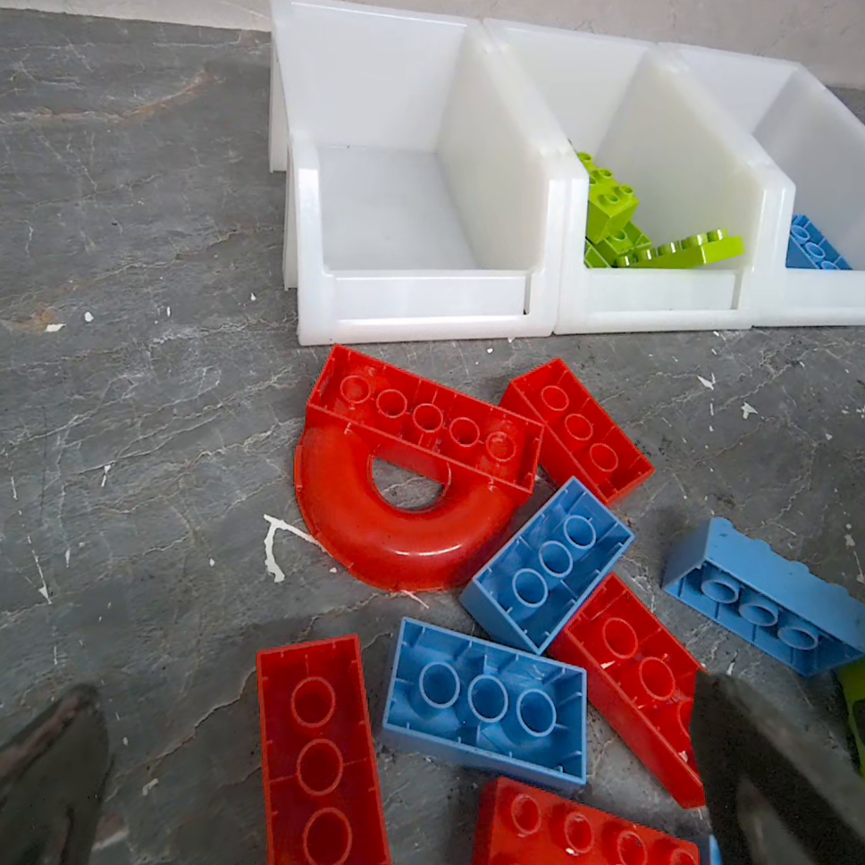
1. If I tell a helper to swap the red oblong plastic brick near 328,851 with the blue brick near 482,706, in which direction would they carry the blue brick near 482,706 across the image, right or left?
left
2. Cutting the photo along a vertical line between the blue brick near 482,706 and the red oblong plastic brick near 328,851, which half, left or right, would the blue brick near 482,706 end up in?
right
